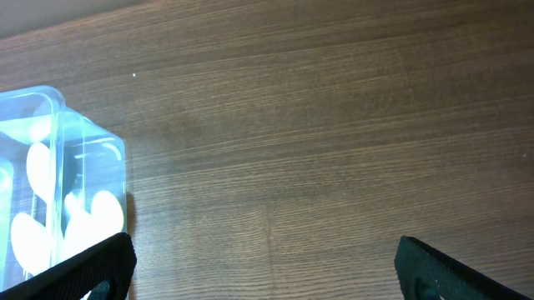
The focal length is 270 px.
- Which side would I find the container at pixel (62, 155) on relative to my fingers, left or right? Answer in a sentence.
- To center on the container at pixel (62, 155), the arm must translate left.
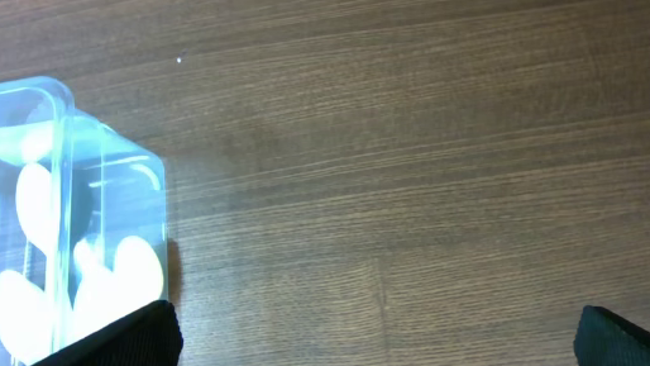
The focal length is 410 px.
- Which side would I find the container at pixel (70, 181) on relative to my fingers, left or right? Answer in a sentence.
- To center on the container at pixel (70, 181), the arm must translate left.
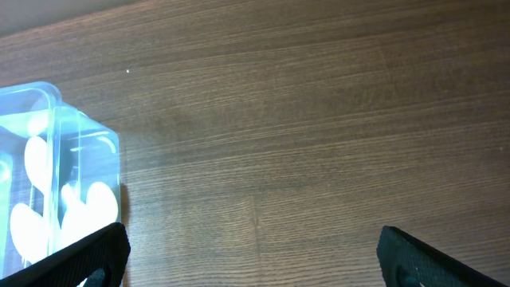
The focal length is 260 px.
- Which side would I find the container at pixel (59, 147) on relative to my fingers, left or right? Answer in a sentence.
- To center on the container at pixel (59, 147), the arm must translate left.
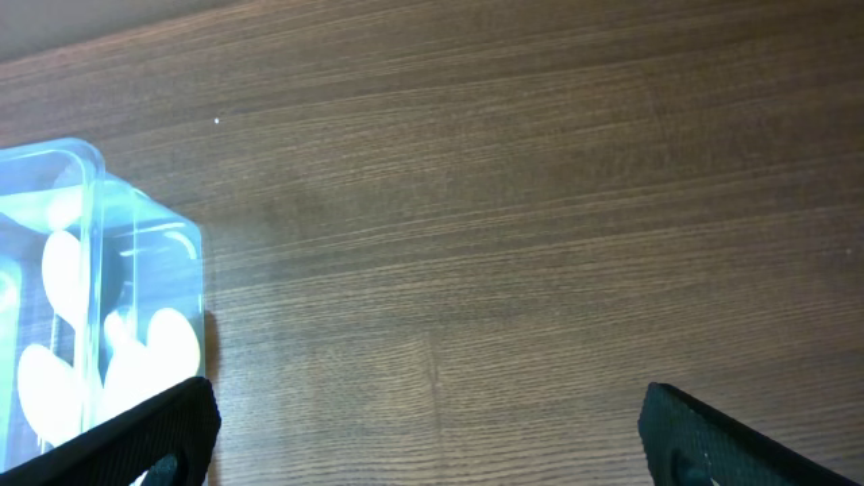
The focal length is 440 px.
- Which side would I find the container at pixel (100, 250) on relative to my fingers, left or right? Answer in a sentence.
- To center on the container at pixel (100, 250), the arm must translate left.
